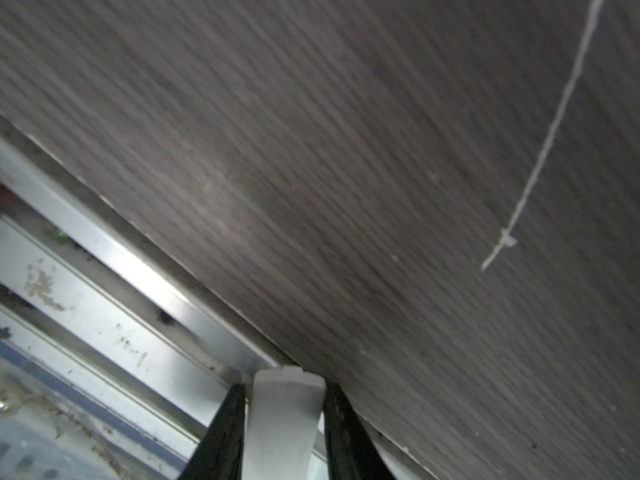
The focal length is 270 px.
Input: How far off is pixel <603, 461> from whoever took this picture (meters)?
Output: about 0.114 meters
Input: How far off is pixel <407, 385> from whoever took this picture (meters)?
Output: about 0.098 meters
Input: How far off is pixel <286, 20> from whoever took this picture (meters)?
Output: about 0.062 meters
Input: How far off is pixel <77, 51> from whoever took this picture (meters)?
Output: about 0.060 meters
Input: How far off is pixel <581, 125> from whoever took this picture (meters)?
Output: about 0.074 meters
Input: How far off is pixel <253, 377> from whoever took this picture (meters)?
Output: about 0.092 meters
